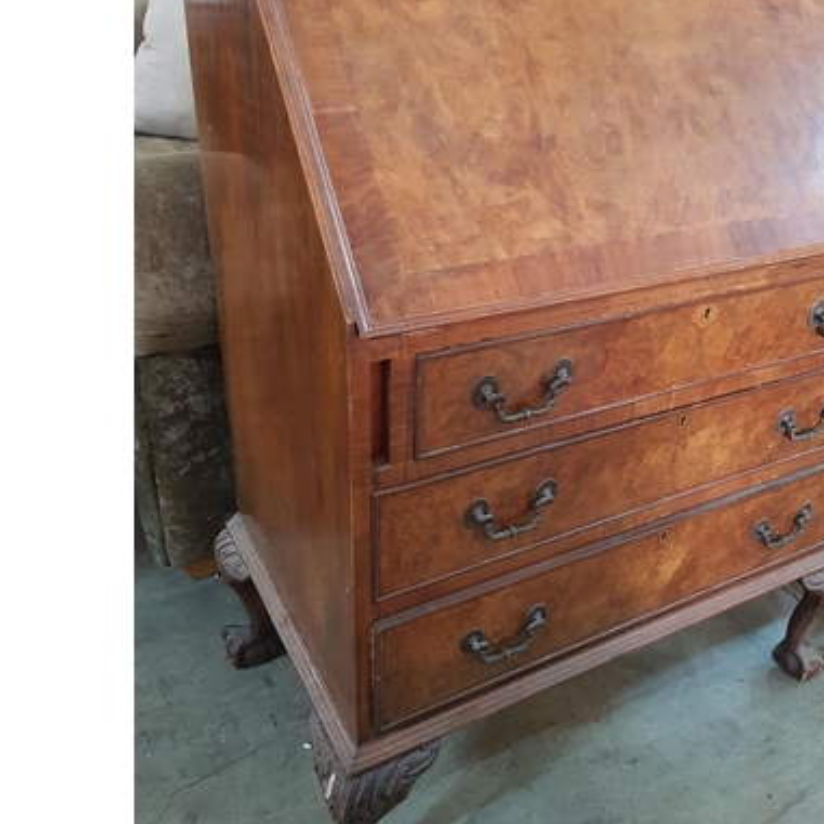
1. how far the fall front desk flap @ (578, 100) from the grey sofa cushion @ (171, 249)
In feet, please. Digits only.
2.2
